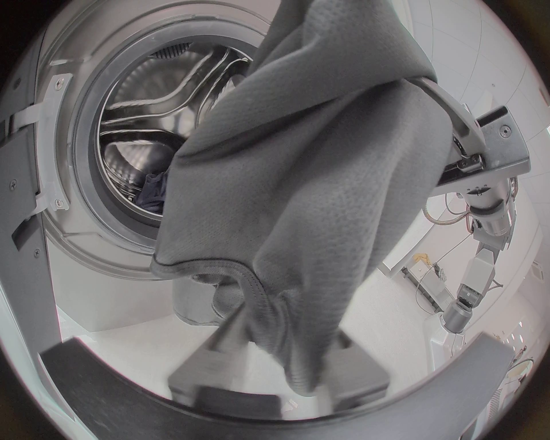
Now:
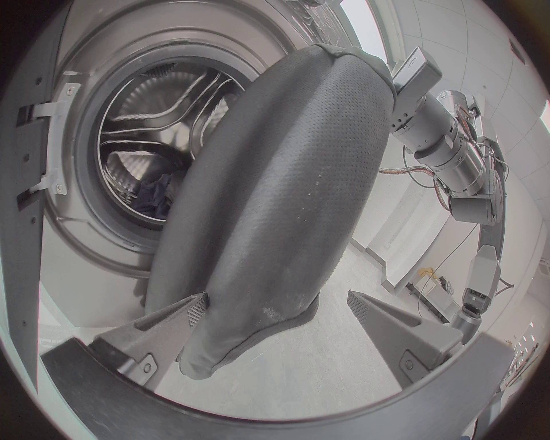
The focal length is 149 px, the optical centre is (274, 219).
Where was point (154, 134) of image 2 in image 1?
[154, 121]
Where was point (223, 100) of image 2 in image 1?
[231, 81]
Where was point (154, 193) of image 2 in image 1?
[161, 187]
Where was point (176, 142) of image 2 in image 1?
[179, 127]
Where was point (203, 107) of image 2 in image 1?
[210, 90]
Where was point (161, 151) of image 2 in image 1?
[163, 138]
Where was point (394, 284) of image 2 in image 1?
[389, 268]
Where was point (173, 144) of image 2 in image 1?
[175, 131]
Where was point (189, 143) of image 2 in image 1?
[194, 129]
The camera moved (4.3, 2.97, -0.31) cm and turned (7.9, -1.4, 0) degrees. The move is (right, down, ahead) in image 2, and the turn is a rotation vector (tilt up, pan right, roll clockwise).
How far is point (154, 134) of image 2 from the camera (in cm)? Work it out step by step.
Match in image 1: (154, 121)
Lens distortion: too large to triangulate
Depth ≈ 30.1 cm
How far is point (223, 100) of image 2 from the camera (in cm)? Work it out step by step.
Match in image 1: (231, 81)
Lens distortion: too large to triangulate
Depth ≈ 37.1 cm
